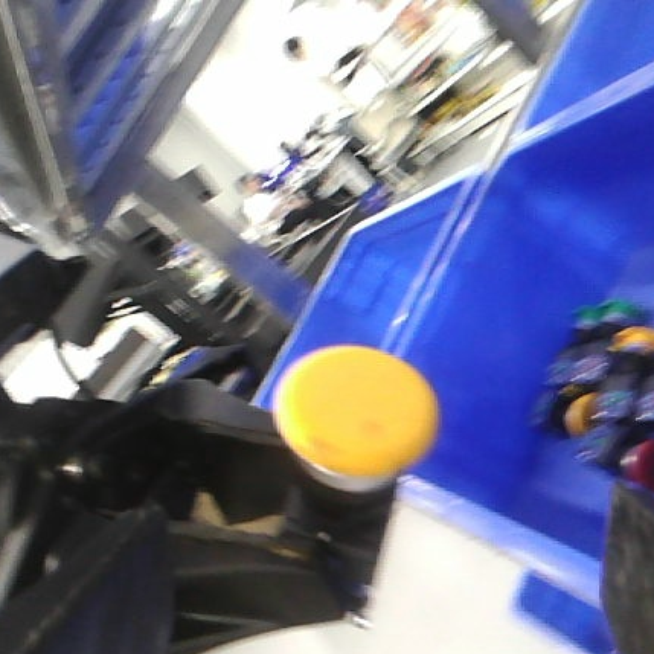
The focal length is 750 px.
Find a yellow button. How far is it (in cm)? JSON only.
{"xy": [354, 407], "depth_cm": 17.6}
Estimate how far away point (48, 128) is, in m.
0.498
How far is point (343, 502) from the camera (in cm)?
19.2
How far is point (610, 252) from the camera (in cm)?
70.9
